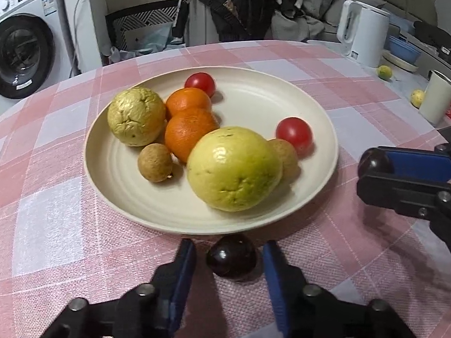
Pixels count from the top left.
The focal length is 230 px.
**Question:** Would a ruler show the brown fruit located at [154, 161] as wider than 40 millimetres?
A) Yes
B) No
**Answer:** B

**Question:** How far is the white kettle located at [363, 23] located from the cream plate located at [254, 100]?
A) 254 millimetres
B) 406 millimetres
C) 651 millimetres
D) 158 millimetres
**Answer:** C

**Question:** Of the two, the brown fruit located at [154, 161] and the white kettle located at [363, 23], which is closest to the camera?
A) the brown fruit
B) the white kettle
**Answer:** A

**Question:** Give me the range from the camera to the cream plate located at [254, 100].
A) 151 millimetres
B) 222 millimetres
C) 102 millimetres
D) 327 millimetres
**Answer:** B

